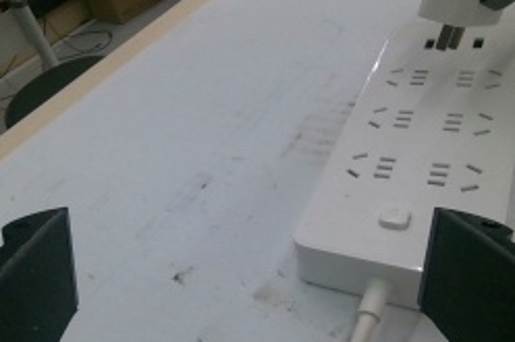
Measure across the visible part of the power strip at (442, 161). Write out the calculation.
Real span ~ 9.4 cm
Edge pixels: (349, 119), (509, 192)
Span in pixels = sqrt((509 - 349)**2 + (192 - 119)**2) = 176 px
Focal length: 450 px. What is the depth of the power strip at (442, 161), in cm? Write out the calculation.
Distance = focal length * real span / span in pixels = 450 * 9.4 / 176 = 24.0 cm
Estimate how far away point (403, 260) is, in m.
0.191
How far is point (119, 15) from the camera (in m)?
2.511
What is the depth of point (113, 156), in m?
0.363
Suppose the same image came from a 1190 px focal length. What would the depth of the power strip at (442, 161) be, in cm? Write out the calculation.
Distance = focal length * real span / span in pixels = 1190 * 9.4 / 176 = 63.6 cm
